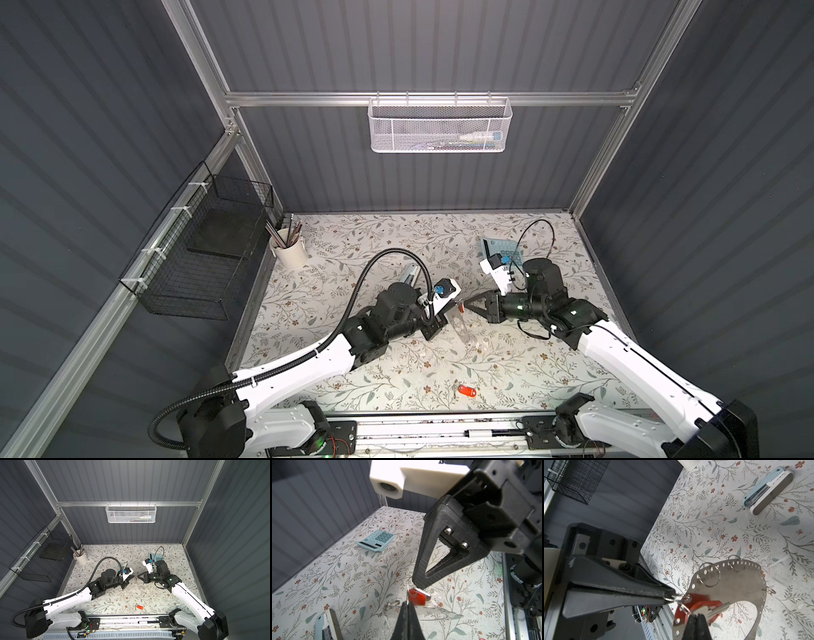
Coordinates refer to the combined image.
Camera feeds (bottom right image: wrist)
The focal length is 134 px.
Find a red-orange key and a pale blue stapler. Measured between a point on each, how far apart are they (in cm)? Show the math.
Red-orange key: pixel (699, 604), depth ≈ 10.6 cm
Pale blue stapler: pixel (768, 490), depth ≈ 28.8 cm
Offset in the image plane ≈ 21.8 cm
Depth offset = 28.8 - 10.6 = 18.2 cm
Total distance = √(offset in the image plane² + depth offset²) = √(21.8² + 18.2²) = 28.4 cm
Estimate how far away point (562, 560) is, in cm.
11.8
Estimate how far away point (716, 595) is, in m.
0.122
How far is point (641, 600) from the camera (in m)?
0.101
